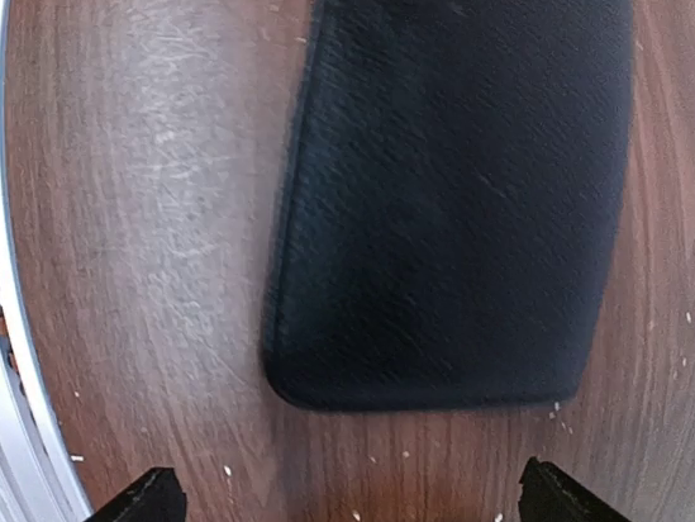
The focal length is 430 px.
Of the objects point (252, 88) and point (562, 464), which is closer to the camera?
point (252, 88)

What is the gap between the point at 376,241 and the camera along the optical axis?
0.132 meters

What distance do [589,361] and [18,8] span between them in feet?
0.867

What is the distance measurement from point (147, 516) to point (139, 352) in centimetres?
7.4

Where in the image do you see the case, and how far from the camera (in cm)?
[453, 180], 13.1 cm

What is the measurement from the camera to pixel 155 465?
0.146 metres

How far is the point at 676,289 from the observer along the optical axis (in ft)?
0.479

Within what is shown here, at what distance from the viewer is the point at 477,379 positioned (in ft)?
0.466

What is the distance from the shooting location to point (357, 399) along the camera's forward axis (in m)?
0.141

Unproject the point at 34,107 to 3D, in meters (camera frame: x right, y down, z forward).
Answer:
(-0.113, -0.056, 0.120)

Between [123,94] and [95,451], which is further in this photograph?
[95,451]

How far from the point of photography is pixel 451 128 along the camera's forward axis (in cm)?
12.9

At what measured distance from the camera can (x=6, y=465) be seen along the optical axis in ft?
0.470

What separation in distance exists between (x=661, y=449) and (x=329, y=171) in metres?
0.206

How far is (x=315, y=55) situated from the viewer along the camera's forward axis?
0.402ft

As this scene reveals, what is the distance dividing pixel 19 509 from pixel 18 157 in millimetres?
173

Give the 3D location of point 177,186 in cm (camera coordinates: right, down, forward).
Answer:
(-5.4, -2.4, 12.9)
